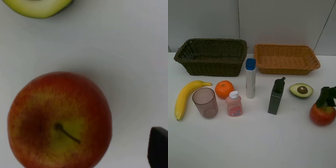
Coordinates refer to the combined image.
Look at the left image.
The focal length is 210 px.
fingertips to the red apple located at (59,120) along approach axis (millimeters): 23
